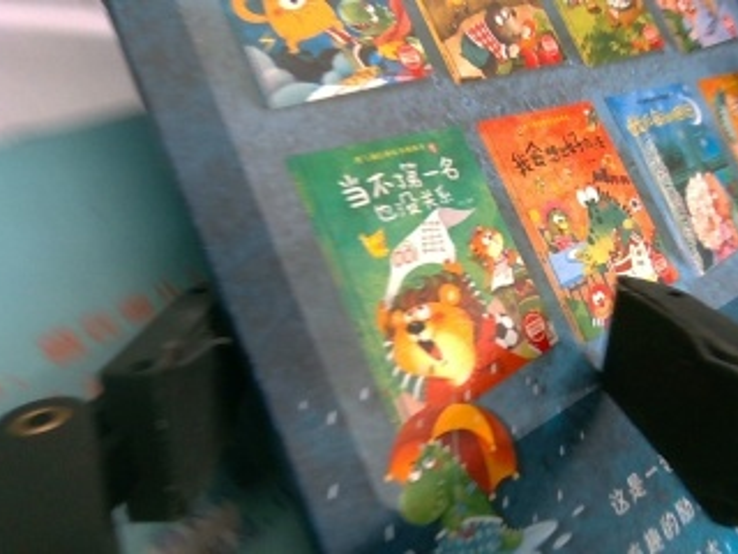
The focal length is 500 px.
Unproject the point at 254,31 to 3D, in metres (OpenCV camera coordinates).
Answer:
(-0.023, -0.050, 0.103)

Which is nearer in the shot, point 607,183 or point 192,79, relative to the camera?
point 192,79

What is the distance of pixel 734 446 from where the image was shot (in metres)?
0.064

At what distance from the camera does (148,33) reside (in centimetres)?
9.4

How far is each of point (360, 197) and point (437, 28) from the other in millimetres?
52

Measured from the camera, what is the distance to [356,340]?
0.307ft

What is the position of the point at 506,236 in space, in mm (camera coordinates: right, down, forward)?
(31, -9, 111)

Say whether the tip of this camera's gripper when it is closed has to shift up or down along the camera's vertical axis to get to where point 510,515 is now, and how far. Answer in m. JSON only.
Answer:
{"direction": "down", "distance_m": 0.039}

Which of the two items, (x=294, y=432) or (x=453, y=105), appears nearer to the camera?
(x=294, y=432)

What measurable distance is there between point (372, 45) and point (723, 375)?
0.093 m

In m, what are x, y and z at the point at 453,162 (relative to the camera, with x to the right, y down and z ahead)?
(0.019, -0.026, 0.112)

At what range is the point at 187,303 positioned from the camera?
0.271 ft

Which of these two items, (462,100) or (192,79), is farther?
(462,100)

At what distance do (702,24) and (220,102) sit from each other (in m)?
0.165

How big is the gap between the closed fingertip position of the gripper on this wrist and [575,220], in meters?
0.044

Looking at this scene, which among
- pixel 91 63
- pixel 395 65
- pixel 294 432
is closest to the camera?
pixel 294 432

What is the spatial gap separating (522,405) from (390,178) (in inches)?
2.14

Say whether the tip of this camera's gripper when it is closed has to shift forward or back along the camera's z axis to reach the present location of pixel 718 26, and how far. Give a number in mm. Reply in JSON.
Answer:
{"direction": "forward", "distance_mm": 55}

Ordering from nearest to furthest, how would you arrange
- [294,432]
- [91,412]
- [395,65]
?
[91,412], [294,432], [395,65]

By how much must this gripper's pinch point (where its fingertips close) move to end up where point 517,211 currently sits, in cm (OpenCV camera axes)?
(2.2, -2.3, 0.1)

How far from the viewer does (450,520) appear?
9.1 centimetres

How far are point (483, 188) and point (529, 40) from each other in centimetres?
4.8

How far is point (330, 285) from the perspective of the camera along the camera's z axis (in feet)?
0.310

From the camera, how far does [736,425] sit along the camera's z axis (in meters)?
0.064

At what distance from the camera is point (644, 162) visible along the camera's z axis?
134 millimetres

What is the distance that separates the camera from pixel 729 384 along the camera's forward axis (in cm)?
6.4

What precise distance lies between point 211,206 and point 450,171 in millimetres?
52
